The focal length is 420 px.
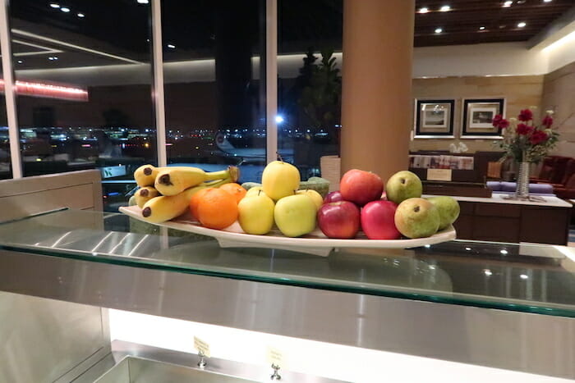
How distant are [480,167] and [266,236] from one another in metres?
3.58

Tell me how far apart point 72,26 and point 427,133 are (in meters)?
7.18

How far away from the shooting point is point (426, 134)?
8820 mm

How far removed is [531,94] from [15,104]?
8.76m

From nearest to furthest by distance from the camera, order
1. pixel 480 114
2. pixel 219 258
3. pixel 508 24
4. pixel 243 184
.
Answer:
1. pixel 219 258
2. pixel 243 184
3. pixel 508 24
4. pixel 480 114

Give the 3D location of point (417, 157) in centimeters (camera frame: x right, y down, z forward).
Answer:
(125, -32, 398)

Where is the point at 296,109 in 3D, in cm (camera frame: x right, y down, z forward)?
(11, -99, 501)

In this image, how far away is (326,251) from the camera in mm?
755

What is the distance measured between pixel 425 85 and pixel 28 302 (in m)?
8.86

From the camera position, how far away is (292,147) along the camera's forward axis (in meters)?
5.26

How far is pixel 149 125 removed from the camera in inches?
150

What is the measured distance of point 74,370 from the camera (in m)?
1.10

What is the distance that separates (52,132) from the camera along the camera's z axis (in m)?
3.25

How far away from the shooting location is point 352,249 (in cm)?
79

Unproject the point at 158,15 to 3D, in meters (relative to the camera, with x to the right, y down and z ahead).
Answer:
(-1.14, -1.56, 3.69)

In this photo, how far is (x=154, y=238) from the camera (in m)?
0.87

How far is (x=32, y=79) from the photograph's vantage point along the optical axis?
299cm

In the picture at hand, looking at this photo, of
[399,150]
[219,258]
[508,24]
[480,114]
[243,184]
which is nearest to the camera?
[219,258]

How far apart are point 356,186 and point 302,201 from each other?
11 centimetres

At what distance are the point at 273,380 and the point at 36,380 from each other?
58cm

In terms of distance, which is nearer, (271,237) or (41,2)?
(271,237)

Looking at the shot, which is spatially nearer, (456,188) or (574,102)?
(456,188)

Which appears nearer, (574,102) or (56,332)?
(56,332)
